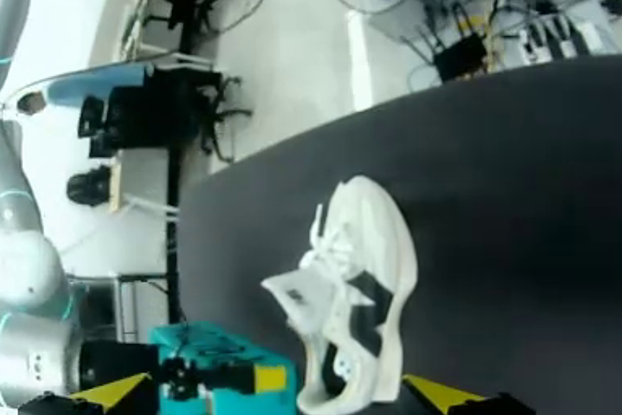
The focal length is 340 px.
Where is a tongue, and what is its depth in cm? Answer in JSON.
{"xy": [303, 292], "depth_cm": 34.3}
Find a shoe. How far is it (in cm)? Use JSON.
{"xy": [347, 292], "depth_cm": 36.4}
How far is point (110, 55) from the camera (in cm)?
283.7
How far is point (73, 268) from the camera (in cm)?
273.8
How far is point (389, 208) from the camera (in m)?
0.379
